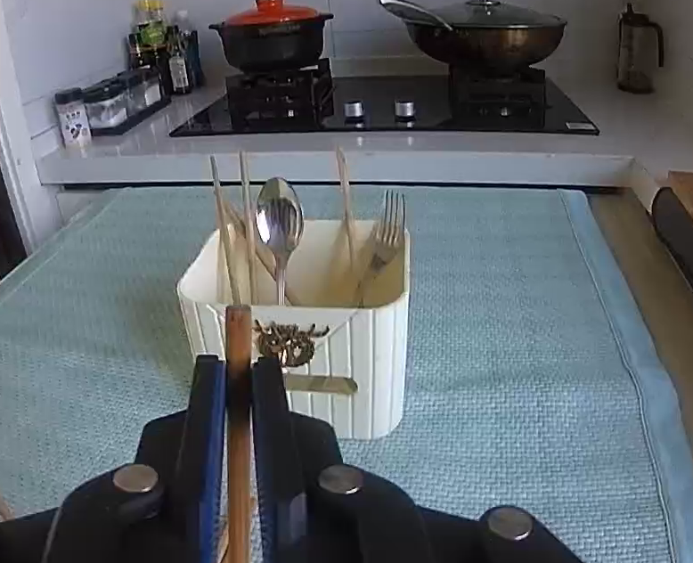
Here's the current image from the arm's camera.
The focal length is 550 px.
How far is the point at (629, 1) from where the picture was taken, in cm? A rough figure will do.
106cm
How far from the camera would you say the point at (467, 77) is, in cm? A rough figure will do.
94cm
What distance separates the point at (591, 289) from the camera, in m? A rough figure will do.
0.56m
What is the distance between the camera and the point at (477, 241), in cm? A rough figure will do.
66cm
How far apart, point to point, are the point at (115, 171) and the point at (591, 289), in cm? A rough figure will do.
76cm
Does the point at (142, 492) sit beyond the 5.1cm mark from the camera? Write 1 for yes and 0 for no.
1
